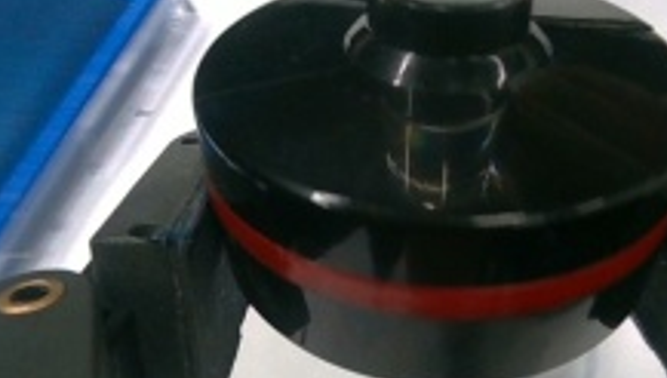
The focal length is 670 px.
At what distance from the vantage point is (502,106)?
6.0 cm

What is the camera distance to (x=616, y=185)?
52 millimetres

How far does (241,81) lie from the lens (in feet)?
0.224

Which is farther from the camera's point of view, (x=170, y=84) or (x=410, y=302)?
(x=170, y=84)

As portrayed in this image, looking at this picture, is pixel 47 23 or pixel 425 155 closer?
pixel 425 155

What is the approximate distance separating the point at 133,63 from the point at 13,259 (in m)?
0.059

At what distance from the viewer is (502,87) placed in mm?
62

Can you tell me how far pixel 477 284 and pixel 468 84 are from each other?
1.9 cm

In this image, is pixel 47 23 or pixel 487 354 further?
pixel 47 23

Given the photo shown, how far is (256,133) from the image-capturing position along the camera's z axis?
62mm

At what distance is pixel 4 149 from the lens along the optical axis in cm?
17.5

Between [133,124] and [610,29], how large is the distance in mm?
143

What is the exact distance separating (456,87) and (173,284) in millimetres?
32

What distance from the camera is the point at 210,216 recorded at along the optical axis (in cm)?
7.2

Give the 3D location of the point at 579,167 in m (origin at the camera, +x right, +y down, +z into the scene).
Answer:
(0.020, -0.002, 0.053)

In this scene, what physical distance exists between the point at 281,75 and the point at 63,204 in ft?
0.409

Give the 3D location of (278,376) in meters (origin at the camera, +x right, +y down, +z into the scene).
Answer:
(-0.012, 0.040, 0.143)

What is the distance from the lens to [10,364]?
0.168 ft

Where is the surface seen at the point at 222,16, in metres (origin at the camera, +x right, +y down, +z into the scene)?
(-0.032, -0.050, 0.200)

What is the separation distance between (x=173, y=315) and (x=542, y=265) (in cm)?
3.3

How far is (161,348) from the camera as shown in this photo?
0.207ft
